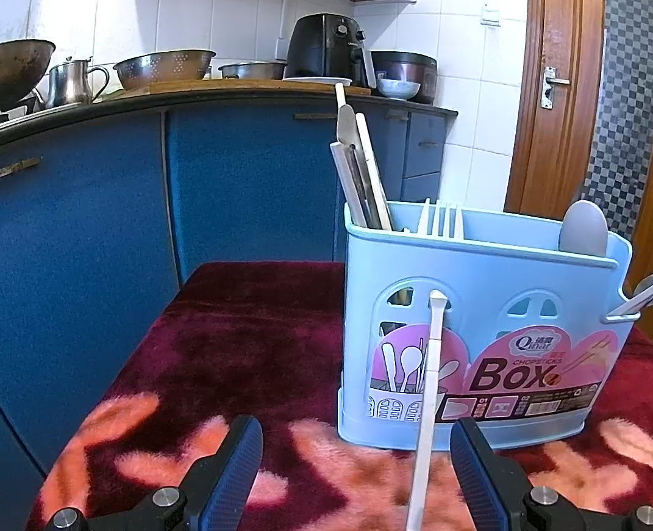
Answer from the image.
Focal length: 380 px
<question>Is the spot at (117, 90) more remote from the camera than the spot at (558, 178)?</question>
<answer>no</answer>
<question>Is the spot at (331, 512) more remote from the camera than the spot at (578, 151)?</question>
<answer>no</answer>
<question>Give me the range from the camera to the spot at (403, 190). Roughly is fine. Don't use digits.</question>
<answer>one thousand two hundred eighty-eight millimetres</answer>
<question>i need the depth for the spot at (563, 85)
Roughly is fine. Don't use digits.</question>
<answer>one thousand one hundred twenty-two millimetres</answer>
<question>How far does the spot at (595, 109) lie from the point of view of this shot? Roughly is fine. Don't use digits.</question>
<answer>one thousand seventy-five millimetres</answer>
